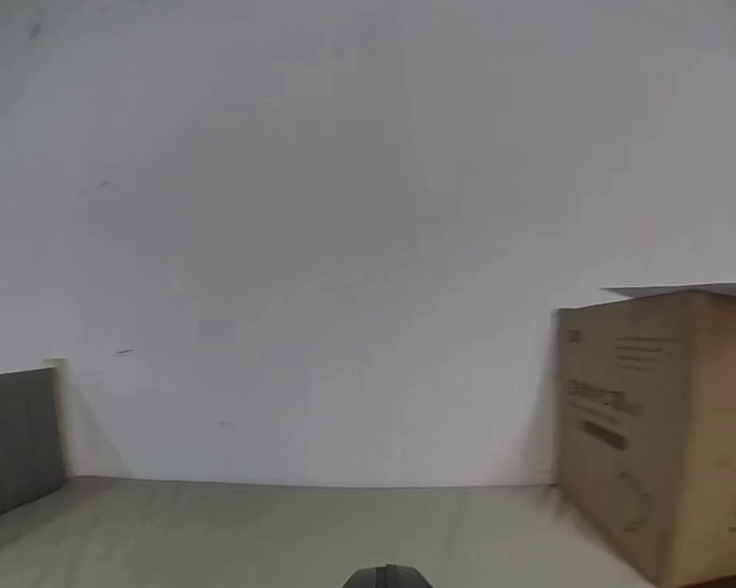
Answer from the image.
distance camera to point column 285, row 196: 1215mm
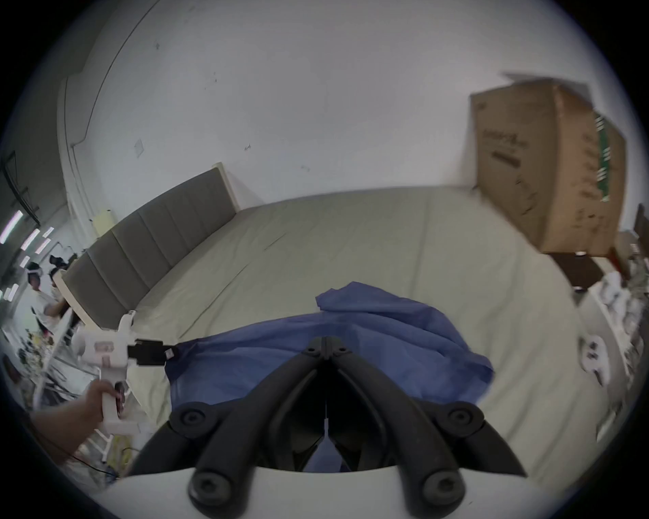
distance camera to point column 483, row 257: 389mm
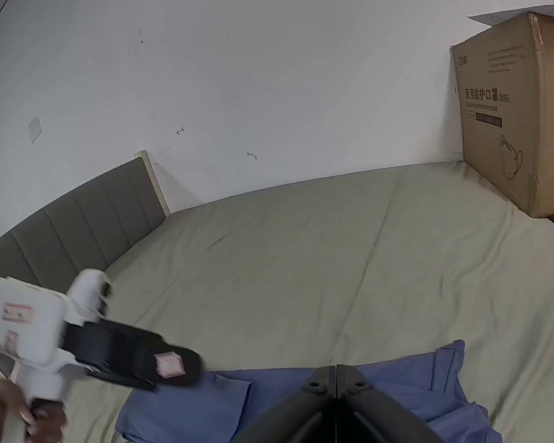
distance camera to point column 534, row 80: 354mm
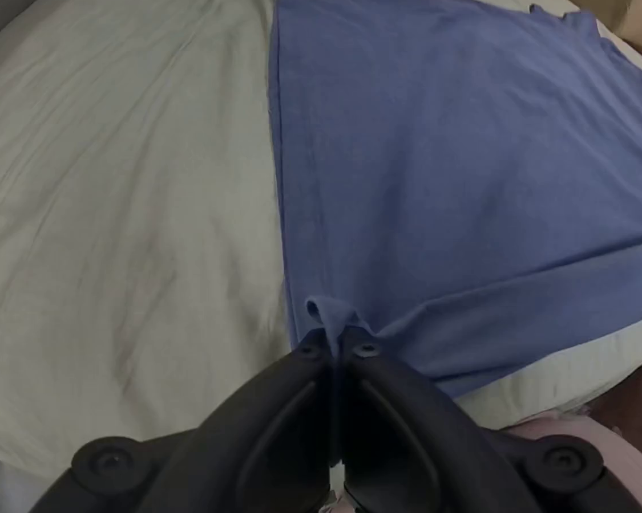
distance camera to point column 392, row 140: 199mm
